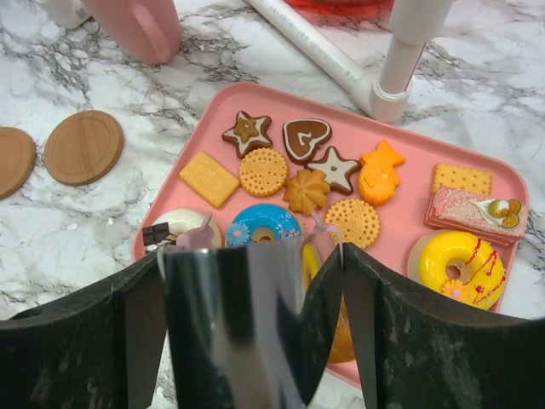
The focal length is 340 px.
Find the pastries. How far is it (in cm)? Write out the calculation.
Position in the image: (263, 171)
Opposite edges: (245, 190), (281, 154)
Apparent size = √((281 − 245)² + (190 − 154)²) = 51 px
Physical size ≈ 4.9 cm
Distance from the camera = focal length × physical size ÷ apparent size = 340 × 4.9 ÷ 51 = 32.7 cm
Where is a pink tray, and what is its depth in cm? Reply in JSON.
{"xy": [255, 95], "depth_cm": 35.4}
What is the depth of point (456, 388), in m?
0.060
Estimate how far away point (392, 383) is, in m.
0.087
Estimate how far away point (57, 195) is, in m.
0.353
